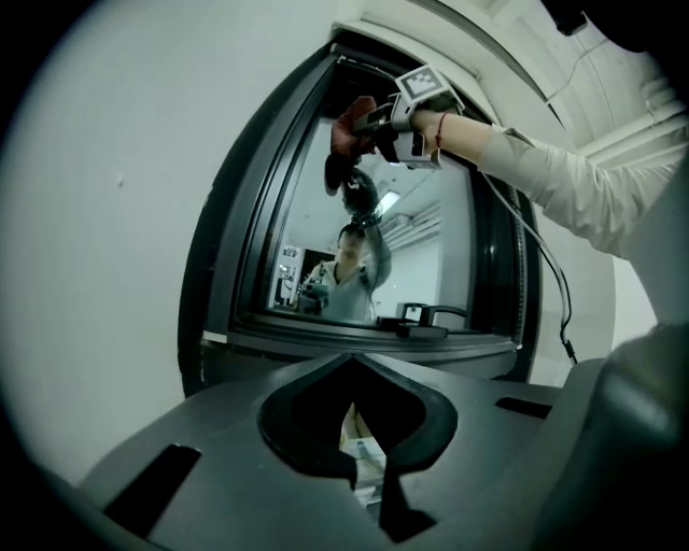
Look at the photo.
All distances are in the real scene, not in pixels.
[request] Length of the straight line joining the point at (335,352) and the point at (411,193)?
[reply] roughly 2707 mm
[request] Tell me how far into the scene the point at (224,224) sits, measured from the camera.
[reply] roughly 174 mm
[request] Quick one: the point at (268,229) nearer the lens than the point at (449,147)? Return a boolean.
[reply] false
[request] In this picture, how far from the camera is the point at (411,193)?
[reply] roughly 2298 mm
